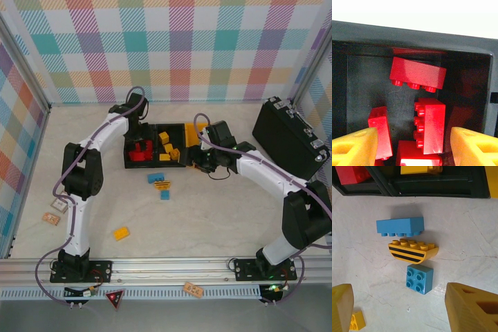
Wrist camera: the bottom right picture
hand lined up w/ the long blue brick located at x=401, y=226 to within 1.7 cm? Nope.
Distance, please: fingertips to the yellow black-striped brick located at x=412, y=250. A rough figure will do. 13 cm.
Give the straight-line distance between the small blue brick located at x=420, y=278 and the tool tip. A rough figure will do. 15 cm.
